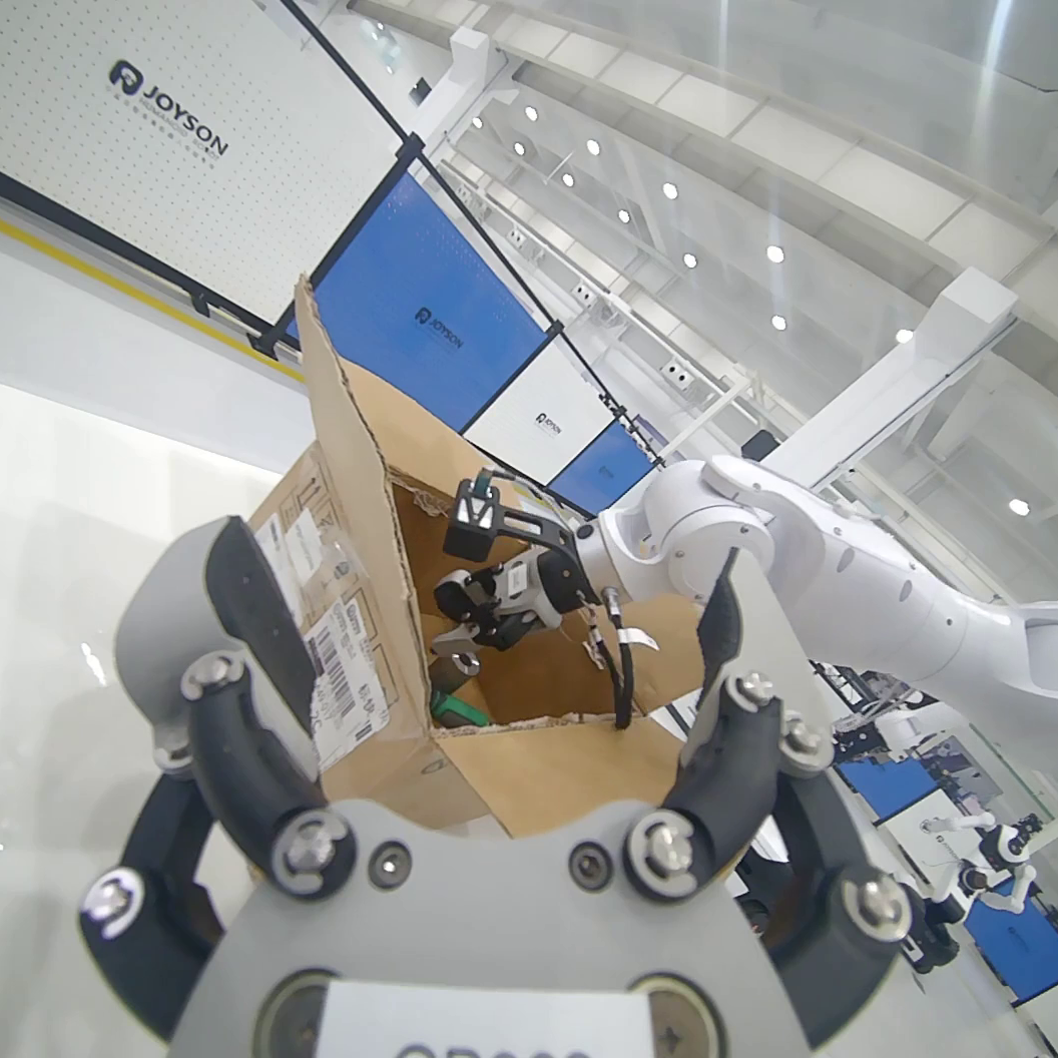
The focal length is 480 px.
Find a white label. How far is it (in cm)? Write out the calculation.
Pixel: (348, 706)
Edge pixels: (324, 615), (356, 744)
Span in the image = sqrt((356 - 324)**2 + (744 - 615)**2) = 133 px
Real span ~ 7.6 cm
Distance from the camera = focal length * real span / span in the image = 480 * 7.6 / 133 = 27.4 cm
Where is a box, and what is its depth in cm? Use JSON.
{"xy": [353, 523], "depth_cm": 27.9}
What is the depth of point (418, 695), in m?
0.226
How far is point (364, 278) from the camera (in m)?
2.294
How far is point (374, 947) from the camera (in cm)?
5.4
